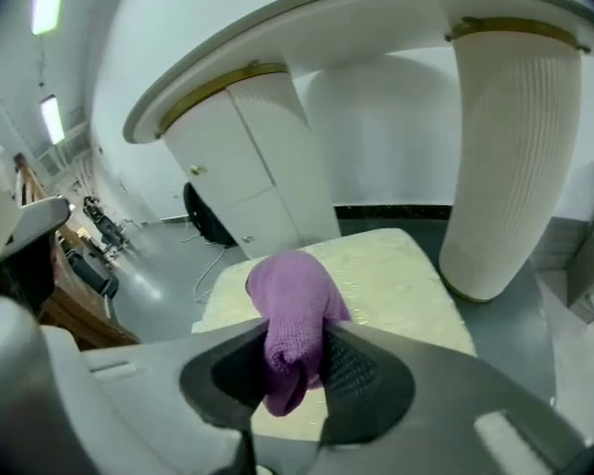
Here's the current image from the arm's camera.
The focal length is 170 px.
How far does the camera sit from the point @ 398,280, in cm?
Answer:
16.9 cm
What is the direct line distance between the point @ 398,280 and point 328,327, in cm?
Answer:
12.3 cm
Give the depth of the cloth @ 290,323 relative to the camera. Answer in cm.
Answer:
9.0 cm
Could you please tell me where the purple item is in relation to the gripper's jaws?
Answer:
Between the gripper's jaws
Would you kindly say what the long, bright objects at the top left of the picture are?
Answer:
They are ceiling lights that are switched on.
Determine the additional camera distance of point 400,168 over point 241,133. Answer in cm.
Answer:
33.8 cm
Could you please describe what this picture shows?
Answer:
A gripper holds a purple cloth above a pale yellow surface, with white furniture with gold-coloured trim behind it in a room with a grey floor.
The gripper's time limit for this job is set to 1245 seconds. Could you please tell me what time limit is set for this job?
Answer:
1245 seconds
